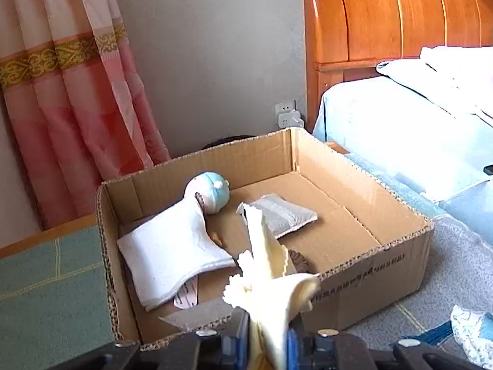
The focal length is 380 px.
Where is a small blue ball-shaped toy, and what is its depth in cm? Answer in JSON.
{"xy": [212, 193], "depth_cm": 39.6}
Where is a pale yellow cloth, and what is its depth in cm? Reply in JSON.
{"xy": [267, 286], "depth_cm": 14.0}
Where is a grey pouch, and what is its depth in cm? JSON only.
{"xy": [283, 216], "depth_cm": 36.9}
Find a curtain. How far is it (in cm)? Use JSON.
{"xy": [67, 75], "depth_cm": 65.7}
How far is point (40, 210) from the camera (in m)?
0.747
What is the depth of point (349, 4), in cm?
107.3
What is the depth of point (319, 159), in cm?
42.6
